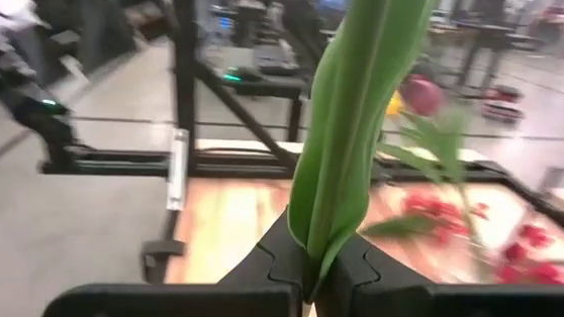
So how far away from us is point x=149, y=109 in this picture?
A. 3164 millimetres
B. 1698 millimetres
A
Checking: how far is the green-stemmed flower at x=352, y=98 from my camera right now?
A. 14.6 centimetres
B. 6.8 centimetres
B
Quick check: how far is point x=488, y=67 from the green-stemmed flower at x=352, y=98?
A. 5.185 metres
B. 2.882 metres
A
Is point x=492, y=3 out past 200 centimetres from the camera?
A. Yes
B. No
A
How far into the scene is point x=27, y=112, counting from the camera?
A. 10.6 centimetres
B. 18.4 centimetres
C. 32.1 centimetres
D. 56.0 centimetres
D
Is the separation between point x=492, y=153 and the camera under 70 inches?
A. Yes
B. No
B
